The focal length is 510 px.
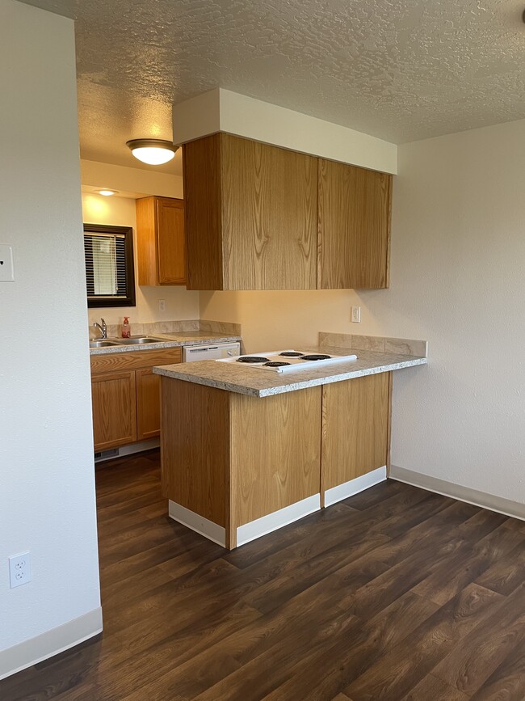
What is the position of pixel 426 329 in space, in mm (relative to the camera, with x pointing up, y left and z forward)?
(145, -1129, 3516)

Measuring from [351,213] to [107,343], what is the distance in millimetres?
2388

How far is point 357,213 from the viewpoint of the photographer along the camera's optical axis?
344cm

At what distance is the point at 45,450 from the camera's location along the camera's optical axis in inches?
75.0

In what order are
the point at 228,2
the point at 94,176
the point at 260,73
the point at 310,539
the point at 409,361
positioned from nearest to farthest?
the point at 228,2
the point at 260,73
the point at 310,539
the point at 409,361
the point at 94,176

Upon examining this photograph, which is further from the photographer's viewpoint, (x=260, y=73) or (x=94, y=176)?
(x=94, y=176)

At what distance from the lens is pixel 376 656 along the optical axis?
197cm

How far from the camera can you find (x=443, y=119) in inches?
117

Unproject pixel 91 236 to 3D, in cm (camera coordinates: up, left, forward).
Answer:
(100, 150, 448)

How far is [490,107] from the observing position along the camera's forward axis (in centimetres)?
276

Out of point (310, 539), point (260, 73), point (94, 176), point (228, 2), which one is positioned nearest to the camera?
point (228, 2)

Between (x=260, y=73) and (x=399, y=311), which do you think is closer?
(x=260, y=73)

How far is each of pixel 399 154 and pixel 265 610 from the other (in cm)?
301

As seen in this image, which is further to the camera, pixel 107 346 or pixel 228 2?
pixel 107 346

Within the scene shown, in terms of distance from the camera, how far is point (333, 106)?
9.01 ft

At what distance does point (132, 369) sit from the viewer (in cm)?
410

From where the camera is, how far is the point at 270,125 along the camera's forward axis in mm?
2719

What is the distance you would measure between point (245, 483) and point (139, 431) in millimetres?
1723

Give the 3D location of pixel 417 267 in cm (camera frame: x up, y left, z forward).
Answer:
(58, -107, 352)

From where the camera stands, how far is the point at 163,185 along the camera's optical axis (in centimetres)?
462

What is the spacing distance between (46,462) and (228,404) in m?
0.98

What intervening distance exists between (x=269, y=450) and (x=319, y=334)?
146cm

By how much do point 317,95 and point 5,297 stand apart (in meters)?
1.79
